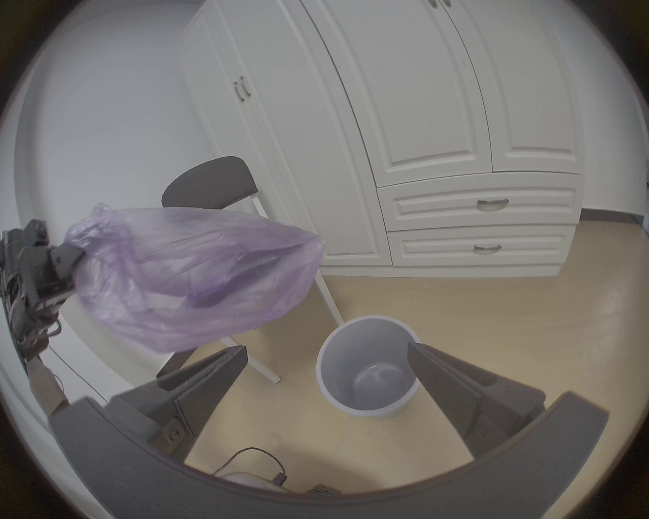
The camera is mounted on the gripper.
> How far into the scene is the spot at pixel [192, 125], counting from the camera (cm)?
80.5 cm
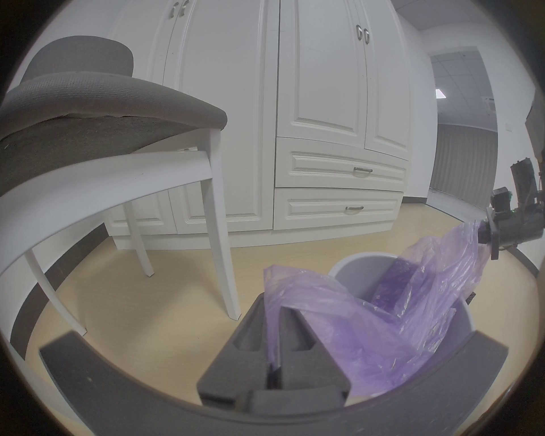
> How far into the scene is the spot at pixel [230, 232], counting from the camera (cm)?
59.6 cm
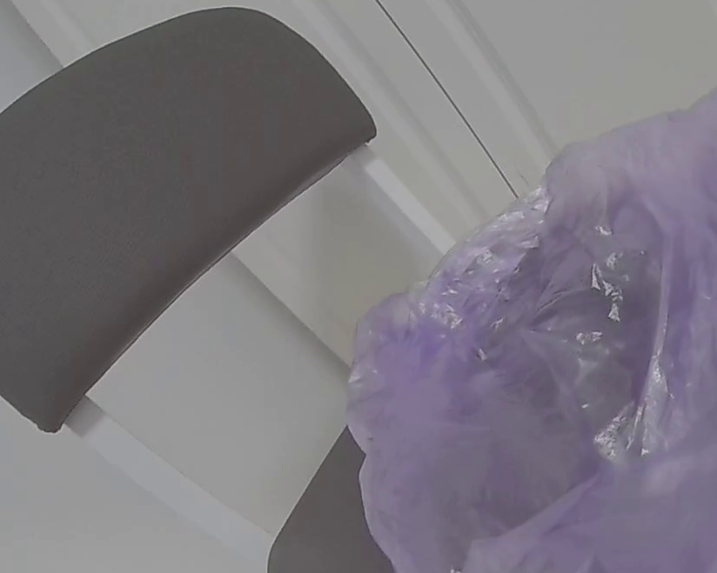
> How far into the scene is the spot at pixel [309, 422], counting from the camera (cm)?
94.5 cm
